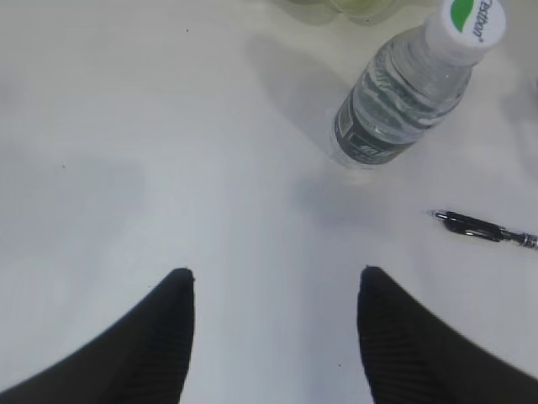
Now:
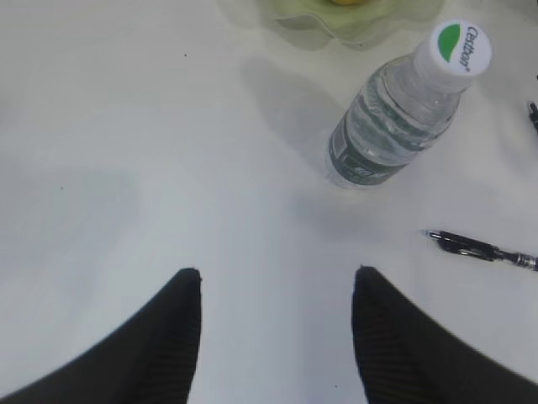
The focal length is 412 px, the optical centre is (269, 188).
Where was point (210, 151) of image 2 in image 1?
[213, 129]
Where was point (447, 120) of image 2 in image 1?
[457, 97]
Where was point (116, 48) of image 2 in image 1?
[116, 23]
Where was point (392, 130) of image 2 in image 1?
[399, 107]
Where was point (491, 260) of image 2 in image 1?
[497, 241]
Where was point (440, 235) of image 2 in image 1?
[446, 215]
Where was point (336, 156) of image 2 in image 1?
[342, 135]
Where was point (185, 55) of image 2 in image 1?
[187, 30]
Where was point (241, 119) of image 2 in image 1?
[245, 97]
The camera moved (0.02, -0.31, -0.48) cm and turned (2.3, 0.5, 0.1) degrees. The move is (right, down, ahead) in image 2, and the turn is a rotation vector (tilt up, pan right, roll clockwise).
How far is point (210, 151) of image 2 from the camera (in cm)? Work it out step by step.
Match in image 1: (213, 129)
Lens distortion: small
Corrected for the turn = (213, 129) rotated by (-2.3, -0.5, -0.1) degrees = (210, 146)
Shift in y = 146 - 151 = -5 px, too small to triangulate
Depth by eye ≈ 35.1 cm
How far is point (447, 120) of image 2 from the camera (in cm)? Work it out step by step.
Match in image 1: (457, 97)
Lens distortion: small
Corrected for the turn = (457, 97) rotated by (-2.3, -0.5, -0.1) degrees = (451, 114)
Shift in y = 114 - 120 = -6 px, too small to triangulate
Depth by eye ≈ 24.1 cm
